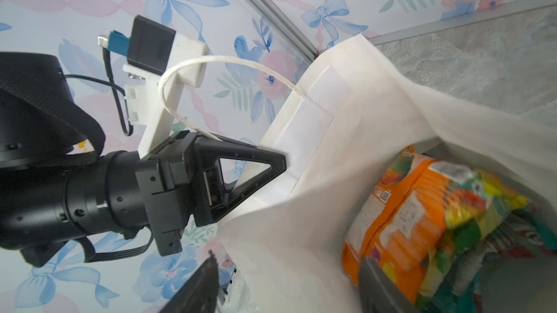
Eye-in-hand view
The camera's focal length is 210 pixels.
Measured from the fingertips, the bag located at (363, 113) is 6.2 inches away.
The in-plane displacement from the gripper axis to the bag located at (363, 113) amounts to 2.9 inches to the right and 0.9 inches up.
